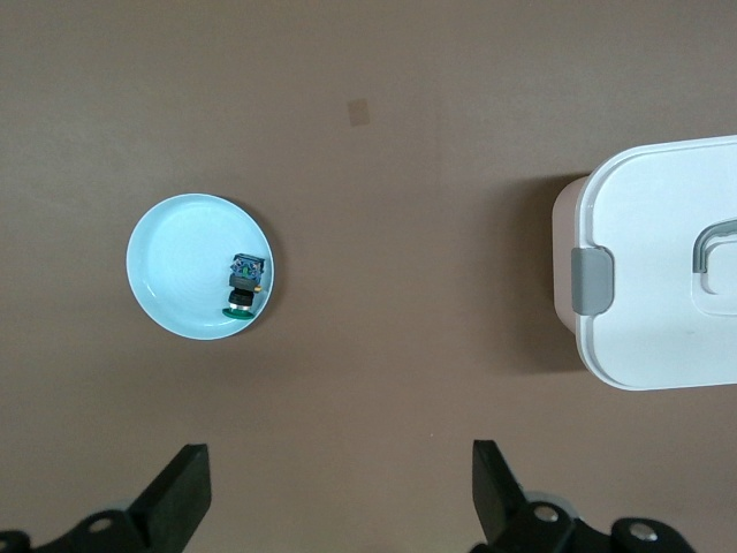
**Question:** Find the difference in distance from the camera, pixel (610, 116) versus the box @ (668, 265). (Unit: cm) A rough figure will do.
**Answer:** 12

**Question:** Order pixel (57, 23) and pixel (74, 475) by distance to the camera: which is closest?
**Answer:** pixel (57, 23)

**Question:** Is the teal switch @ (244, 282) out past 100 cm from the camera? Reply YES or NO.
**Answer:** NO

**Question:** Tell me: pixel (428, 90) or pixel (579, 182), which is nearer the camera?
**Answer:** pixel (579, 182)

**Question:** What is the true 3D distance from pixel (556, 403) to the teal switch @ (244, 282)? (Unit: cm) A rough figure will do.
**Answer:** 44

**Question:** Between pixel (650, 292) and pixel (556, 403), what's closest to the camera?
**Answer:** pixel (650, 292)

